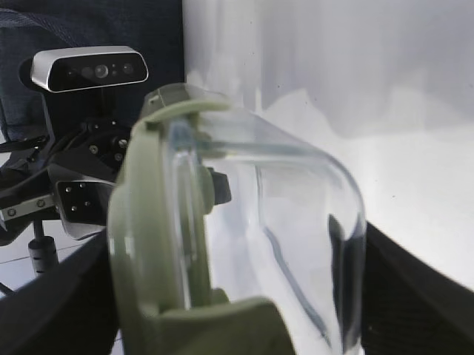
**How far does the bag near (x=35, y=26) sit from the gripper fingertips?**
0.349 m

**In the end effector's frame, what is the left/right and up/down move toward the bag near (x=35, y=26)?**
left 0.190 m / up 0.048 m

